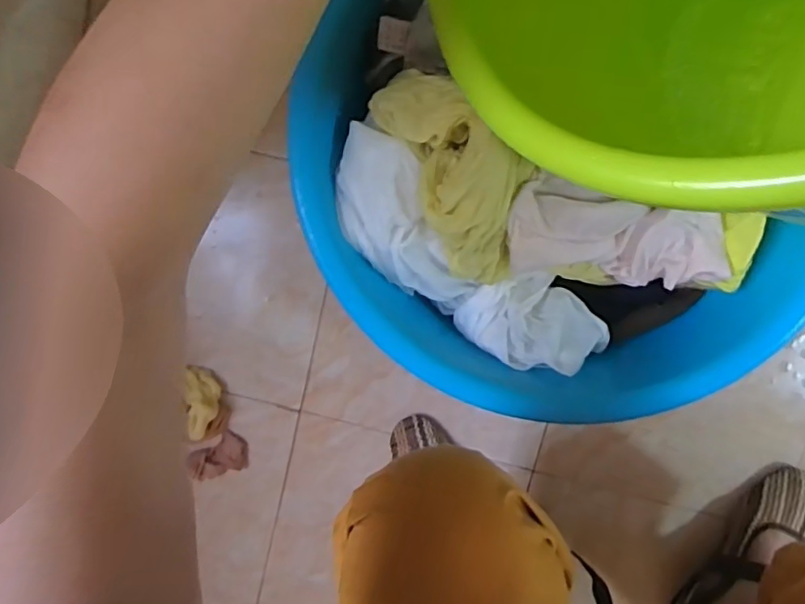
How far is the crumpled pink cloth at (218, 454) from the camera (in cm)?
70.2
